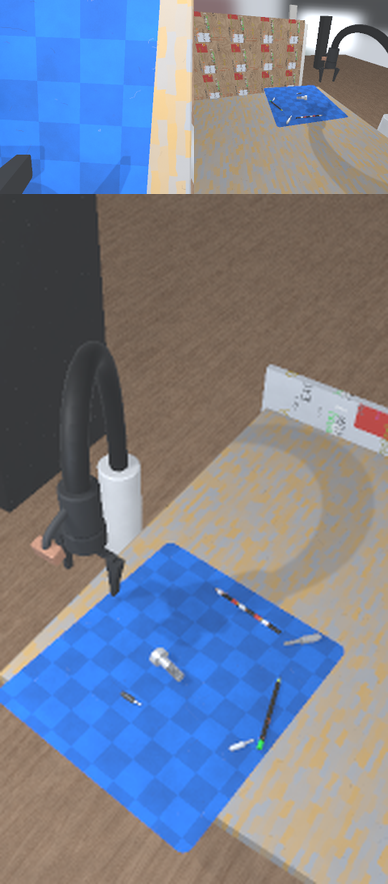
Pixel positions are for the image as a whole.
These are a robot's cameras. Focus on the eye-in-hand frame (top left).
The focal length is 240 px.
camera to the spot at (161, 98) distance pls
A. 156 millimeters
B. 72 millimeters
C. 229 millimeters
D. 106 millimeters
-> C. 229 millimeters
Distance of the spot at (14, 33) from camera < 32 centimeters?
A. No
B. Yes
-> B. Yes
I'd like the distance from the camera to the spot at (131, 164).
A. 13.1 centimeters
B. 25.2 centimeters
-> B. 25.2 centimeters
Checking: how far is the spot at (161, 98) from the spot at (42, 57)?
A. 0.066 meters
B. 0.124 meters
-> B. 0.124 meters
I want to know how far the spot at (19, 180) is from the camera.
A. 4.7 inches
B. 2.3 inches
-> A. 4.7 inches
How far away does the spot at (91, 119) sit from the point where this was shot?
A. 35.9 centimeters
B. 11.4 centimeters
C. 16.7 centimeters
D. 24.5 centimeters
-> D. 24.5 centimeters
